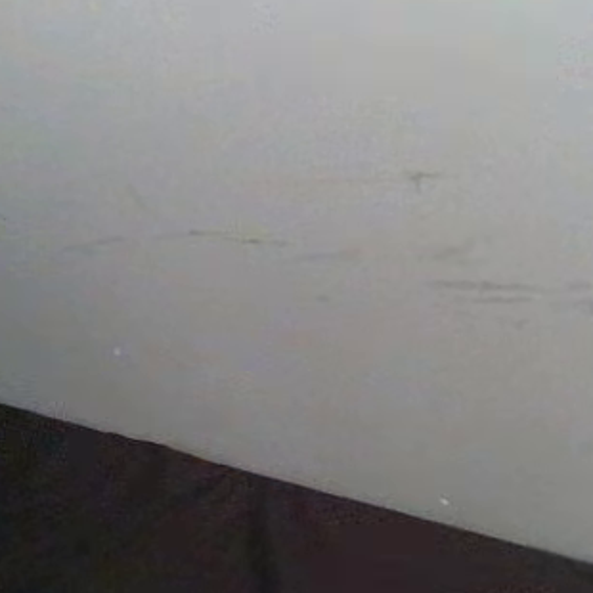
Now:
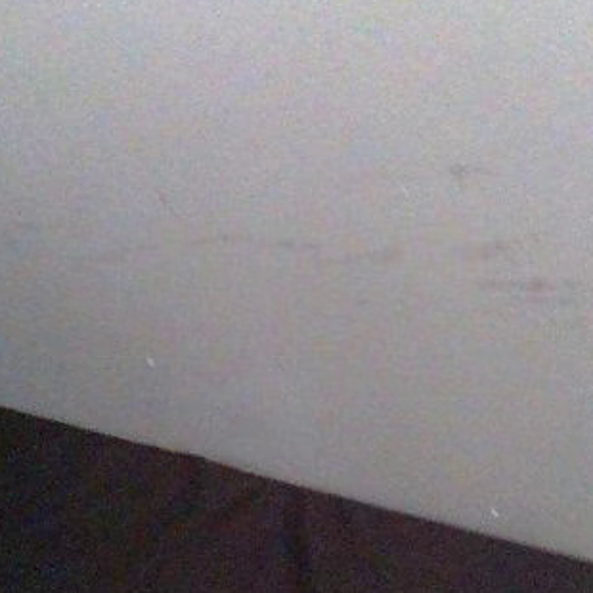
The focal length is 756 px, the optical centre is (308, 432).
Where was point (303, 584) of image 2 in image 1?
[261, 564]
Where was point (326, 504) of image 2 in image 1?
[285, 491]
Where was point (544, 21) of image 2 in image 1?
[496, 42]
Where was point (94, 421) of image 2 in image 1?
[60, 410]
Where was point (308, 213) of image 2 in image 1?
[275, 211]
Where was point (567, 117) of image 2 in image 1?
[516, 130]
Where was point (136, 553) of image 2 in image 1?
[101, 534]
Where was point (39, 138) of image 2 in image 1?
[14, 131]
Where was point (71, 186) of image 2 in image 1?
[45, 178]
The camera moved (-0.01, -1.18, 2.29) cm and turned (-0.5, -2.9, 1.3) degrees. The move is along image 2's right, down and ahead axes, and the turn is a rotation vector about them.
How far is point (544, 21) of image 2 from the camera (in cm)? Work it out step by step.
In image 1: (496, 42)
Lens distortion: small
With the camera's turn undone = (496, 42) rotated by (0.5, 2.9, -1.3) degrees = (529, 23)
Disparity in x = 529 - 544 = -15 px
Pixels from centre = 529 - 308 = 221 px
Depth = (focal length · move right - pixels from centre · move ahead) / disparity = (756 · (-0.01) - 221 · 2.29) / (-15) = (-7.56 - 506.09) / (-15) = -513.65 / (-15) = 34.2 cm
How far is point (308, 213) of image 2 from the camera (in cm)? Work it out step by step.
In image 1: (275, 211)
Lens distortion: small
With the camera's turn undone = (275, 211) rotated by (0.5, 2.9, -1.3) degrees = (308, 204)
Disparity in y = 204 - 213 = -9 px, too small to triangulate
Estimated depth ≈ 45.4 cm
